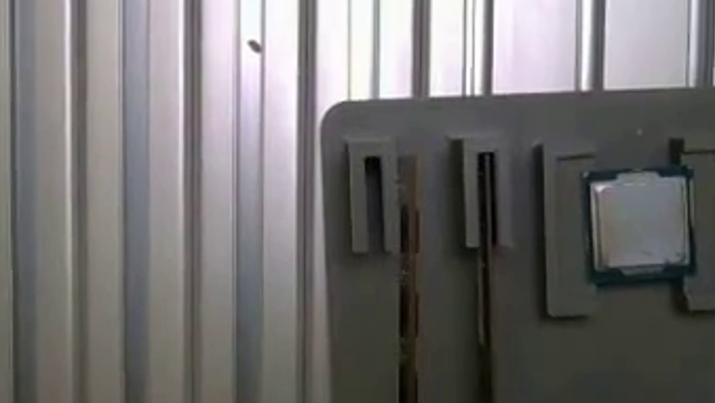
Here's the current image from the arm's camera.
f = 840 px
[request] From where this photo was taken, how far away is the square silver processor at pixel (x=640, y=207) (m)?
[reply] 0.274m
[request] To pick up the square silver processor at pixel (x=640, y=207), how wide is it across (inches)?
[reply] 1.3in
